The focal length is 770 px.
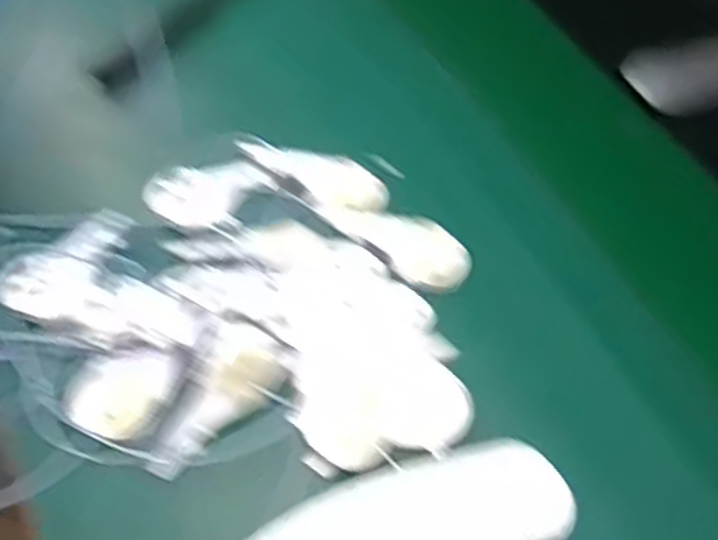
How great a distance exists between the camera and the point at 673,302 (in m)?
0.72

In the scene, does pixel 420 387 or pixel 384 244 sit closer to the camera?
pixel 420 387

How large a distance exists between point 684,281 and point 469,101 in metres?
0.28

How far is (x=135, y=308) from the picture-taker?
1.615 ft

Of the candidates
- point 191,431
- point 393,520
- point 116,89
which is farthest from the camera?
point 116,89

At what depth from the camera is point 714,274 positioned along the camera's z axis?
696 millimetres

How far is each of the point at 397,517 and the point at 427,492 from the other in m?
0.03

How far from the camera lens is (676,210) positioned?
72.4cm

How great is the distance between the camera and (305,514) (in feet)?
1.26

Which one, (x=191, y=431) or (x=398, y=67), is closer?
(x=191, y=431)

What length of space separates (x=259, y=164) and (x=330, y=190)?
5.4cm

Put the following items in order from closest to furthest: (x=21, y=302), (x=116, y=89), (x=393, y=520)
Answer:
(x=393, y=520), (x=21, y=302), (x=116, y=89)

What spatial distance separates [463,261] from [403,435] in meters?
0.14

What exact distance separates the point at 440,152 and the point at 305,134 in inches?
5.39

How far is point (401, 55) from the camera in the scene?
2.615ft

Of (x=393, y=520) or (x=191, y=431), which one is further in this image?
(x=191, y=431)

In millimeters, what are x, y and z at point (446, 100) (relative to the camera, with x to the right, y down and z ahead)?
(90, -174, 796)

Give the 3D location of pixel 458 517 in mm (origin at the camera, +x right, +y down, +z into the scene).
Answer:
(53, 132, 403)

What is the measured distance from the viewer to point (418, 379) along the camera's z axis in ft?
1.52

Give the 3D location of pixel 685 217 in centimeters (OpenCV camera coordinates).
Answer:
(31.8, -5.2, 71.9)

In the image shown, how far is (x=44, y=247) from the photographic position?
0.53 m

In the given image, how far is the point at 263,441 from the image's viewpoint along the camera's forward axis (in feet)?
1.47

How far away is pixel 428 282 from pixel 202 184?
177 mm
